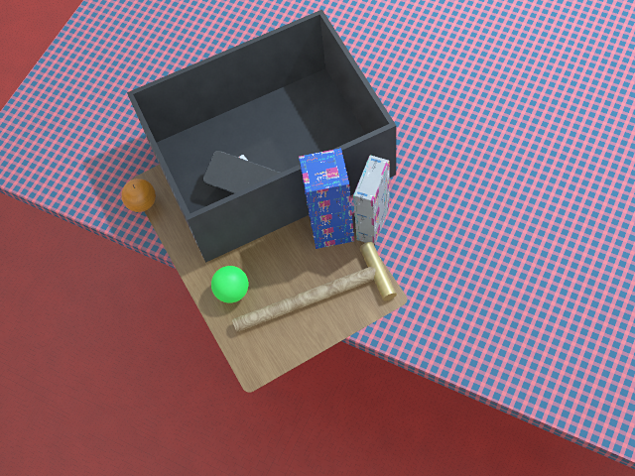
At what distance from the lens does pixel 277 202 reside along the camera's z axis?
1624 millimetres

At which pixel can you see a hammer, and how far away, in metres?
(325,291), 1.616 metres

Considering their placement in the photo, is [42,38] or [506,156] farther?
[42,38]

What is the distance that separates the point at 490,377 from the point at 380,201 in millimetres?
357

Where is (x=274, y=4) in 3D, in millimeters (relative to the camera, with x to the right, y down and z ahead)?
(-93, -504, 1955)

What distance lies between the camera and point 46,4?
9.983 ft

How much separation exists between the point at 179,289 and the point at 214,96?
885 mm

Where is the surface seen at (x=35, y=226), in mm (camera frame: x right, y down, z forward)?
(-828, -33, 2658)

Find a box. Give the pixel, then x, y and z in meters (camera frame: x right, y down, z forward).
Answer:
(372,199), at (0.093, -0.064, 1.527)

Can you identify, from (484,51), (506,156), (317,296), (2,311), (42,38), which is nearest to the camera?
(317,296)

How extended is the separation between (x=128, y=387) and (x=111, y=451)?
0.570 ft

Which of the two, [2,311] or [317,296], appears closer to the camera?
[317,296]

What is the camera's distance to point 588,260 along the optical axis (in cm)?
163.2

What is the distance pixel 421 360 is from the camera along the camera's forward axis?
1.57 metres

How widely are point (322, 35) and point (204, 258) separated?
493 mm

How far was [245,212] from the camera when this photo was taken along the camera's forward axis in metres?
1.60

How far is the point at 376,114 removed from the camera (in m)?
1.65

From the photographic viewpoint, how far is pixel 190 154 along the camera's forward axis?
1.79 m

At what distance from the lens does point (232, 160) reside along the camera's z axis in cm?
171.0
